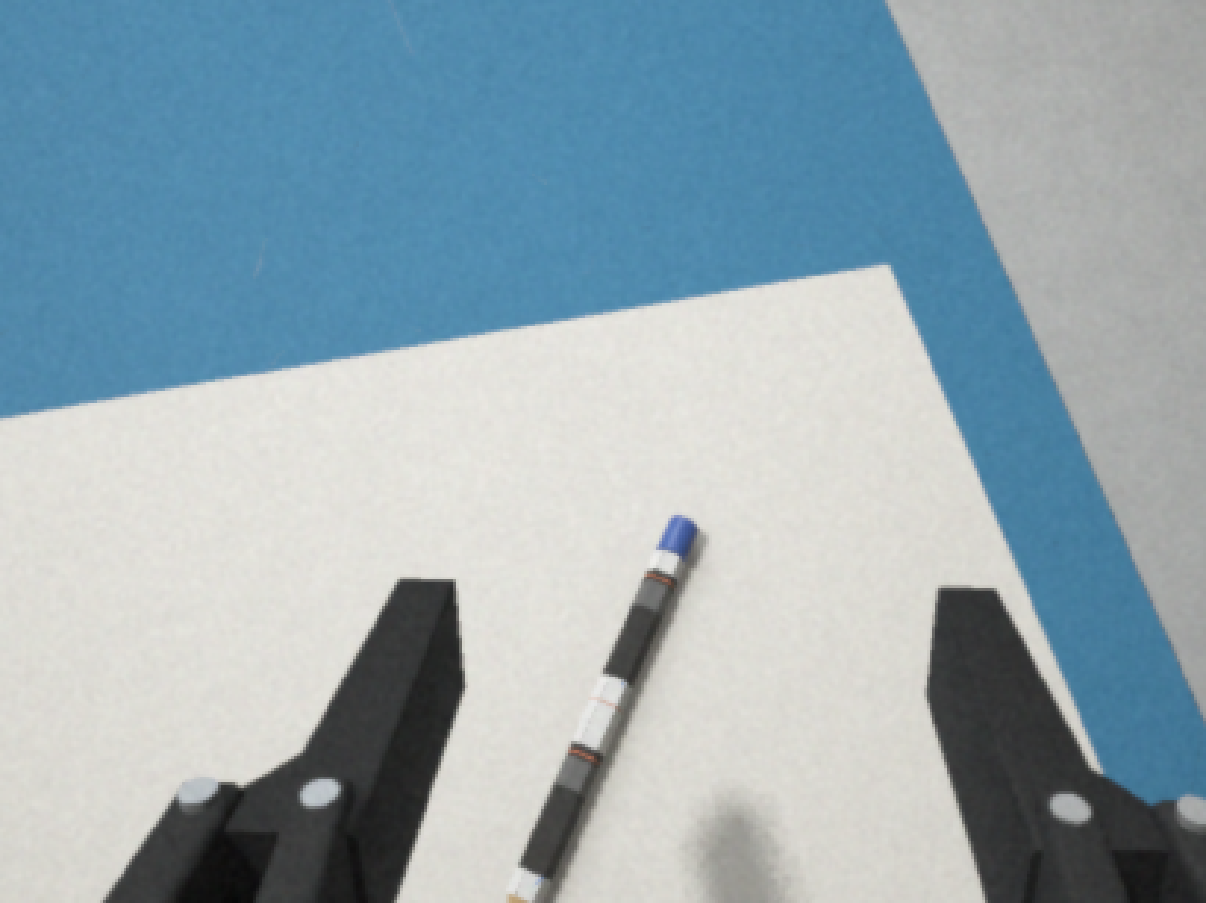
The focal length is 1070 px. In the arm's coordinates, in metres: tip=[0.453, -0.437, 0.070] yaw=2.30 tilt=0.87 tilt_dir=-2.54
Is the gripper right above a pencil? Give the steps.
Pencil: pixel (595, 727)
Where the gripper would land if it went straight down: (621, 747)
Offset right in the image ≈ -0.008 m
Offset up in the image ≈ 0.005 m
Image right, in the arm's axes = (cos(yaw), sin(yaw)) = (cos(2.30), sin(2.30)) = (-0.666, 0.746)
Image up, in the arm's axes = (-sin(yaw), cos(yaw)) = (-0.746, -0.666)
Move = offset right · image right + offset up · image up = -0.008 · (-0.666, 0.746) + 0.005 · (-0.746, -0.666) = (0.002, -0.009) m
Target = tip + move = (0.453, -0.437) + (0.002, -0.009) = (0.455, -0.446) m
Length of the move = √(0.002² + (-0.009)²) = 0.009 m
Lined up (within 0.02 m)? 0.009 < 0.02, so yes
